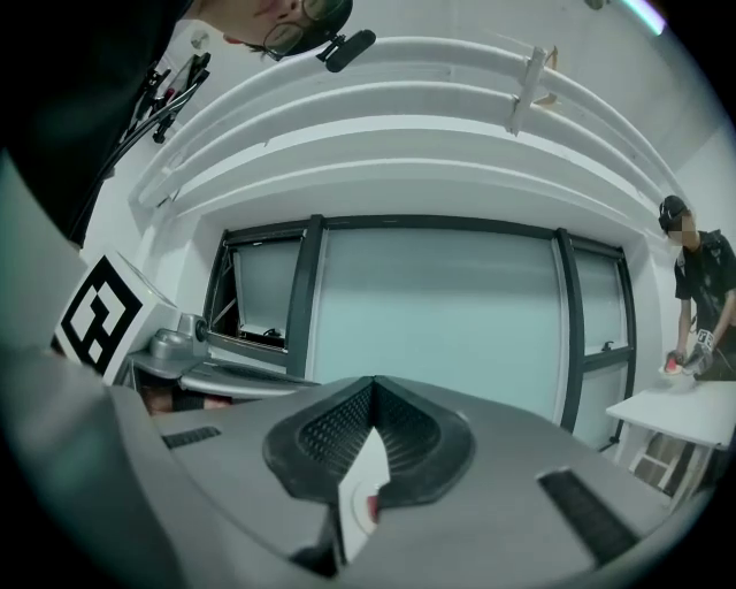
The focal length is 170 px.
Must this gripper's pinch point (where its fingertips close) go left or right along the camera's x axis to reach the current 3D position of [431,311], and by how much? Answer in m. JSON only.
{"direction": "right", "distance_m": 0.333}

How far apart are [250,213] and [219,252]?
0.49m

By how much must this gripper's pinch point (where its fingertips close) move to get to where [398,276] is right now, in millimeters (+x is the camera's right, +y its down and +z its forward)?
(160, -149, 868)

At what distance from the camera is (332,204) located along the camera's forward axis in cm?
92.6

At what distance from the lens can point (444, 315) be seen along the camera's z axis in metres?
0.89

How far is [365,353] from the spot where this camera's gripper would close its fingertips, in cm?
85.4

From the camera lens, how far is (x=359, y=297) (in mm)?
983

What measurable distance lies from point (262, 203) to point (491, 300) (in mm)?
1461

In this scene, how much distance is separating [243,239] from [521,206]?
185.8 centimetres

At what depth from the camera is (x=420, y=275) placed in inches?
37.63

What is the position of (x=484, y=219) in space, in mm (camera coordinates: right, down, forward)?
(685, -451, 899)

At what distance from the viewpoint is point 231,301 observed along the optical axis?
1269 mm

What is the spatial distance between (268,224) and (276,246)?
0.17m

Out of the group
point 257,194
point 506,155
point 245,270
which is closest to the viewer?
point 506,155

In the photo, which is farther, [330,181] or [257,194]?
[257,194]

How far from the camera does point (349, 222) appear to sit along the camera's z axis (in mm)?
1032

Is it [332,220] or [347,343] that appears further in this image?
[332,220]

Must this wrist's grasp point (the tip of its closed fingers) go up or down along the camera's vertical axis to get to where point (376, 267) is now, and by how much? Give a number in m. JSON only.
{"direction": "up", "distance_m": 0.205}

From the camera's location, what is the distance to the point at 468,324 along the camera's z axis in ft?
2.83

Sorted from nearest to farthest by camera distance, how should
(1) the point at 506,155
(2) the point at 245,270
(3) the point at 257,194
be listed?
(1) the point at 506,155 < (3) the point at 257,194 < (2) the point at 245,270

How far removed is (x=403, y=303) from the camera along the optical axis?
0.94 metres

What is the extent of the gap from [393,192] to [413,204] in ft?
0.46

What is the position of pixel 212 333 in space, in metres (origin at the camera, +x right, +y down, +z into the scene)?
(-1.177, 0.292, 1.008)

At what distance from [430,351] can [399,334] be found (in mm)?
189

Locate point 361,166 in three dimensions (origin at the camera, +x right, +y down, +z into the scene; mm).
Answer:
(-49, -645, 768)

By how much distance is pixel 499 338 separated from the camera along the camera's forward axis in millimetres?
817

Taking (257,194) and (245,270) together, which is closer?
(257,194)
